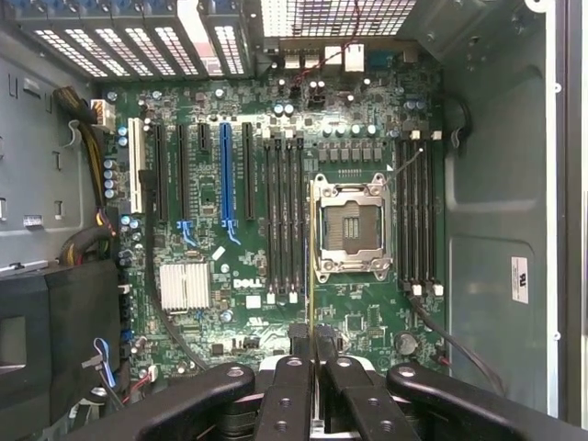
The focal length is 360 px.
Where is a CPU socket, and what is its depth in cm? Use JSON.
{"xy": [354, 218], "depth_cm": 34.5}
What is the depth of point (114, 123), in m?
0.333
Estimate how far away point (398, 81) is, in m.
0.345
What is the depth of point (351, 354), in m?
0.351
